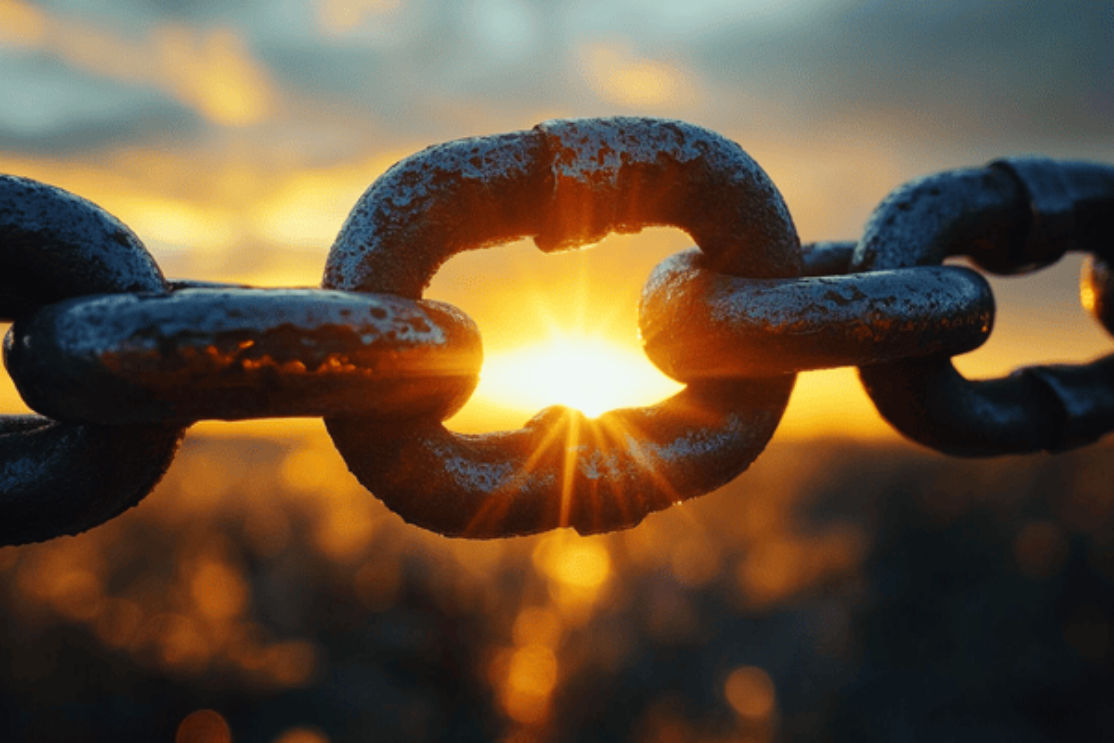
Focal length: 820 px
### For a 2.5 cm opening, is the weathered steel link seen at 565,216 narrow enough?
nope

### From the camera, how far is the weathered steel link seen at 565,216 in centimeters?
around 9.2 cm

